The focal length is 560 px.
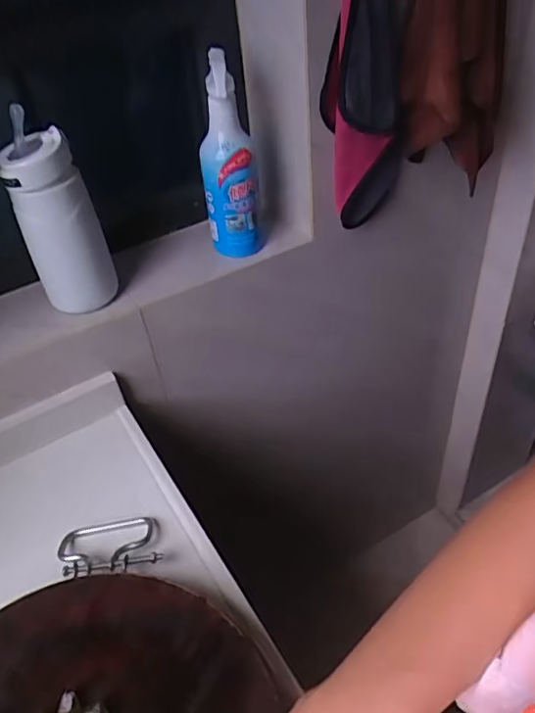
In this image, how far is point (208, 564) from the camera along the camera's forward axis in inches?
20.83

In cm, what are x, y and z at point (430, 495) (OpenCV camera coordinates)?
(39.0, 33.1, 133.4)

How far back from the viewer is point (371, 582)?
1356mm

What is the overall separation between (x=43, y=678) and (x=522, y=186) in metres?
0.87

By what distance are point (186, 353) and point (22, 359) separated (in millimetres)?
204

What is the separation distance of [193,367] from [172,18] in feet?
1.40

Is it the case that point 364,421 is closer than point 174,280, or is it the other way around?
point 174,280

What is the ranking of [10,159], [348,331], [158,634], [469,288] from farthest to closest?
[469,288]
[348,331]
[10,159]
[158,634]

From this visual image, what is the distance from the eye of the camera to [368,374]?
1.04 m

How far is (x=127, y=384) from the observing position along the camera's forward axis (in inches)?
27.73

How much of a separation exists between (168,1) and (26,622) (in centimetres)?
65.8

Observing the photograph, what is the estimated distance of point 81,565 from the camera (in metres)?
0.52

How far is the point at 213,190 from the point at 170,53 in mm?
194

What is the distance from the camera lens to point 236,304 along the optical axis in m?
0.72

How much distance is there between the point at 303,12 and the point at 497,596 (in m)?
0.50

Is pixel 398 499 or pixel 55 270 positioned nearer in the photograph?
pixel 55 270

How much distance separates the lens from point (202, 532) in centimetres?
55.3

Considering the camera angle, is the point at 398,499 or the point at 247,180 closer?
the point at 247,180

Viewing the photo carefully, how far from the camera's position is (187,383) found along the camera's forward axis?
77.2 centimetres

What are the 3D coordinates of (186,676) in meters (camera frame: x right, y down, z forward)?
(-0.059, 0.232, 0.405)

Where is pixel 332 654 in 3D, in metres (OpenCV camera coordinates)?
(0.157, 0.720, 1.347)

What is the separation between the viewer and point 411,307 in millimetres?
964

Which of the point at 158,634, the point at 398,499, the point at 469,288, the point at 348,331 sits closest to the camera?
the point at 158,634
